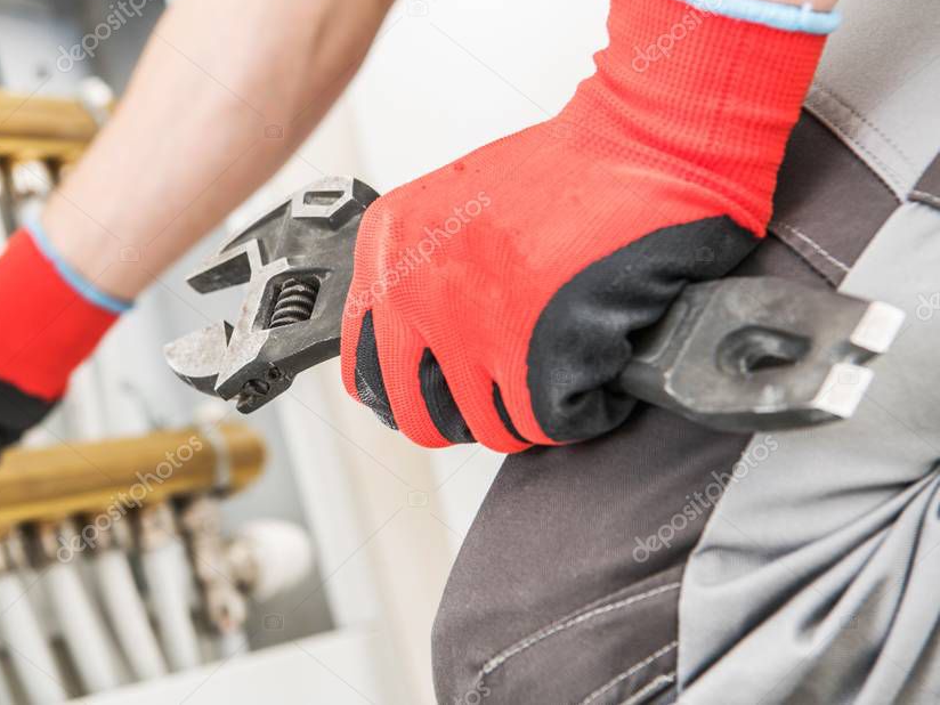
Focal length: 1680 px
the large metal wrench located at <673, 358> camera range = 58 cm.
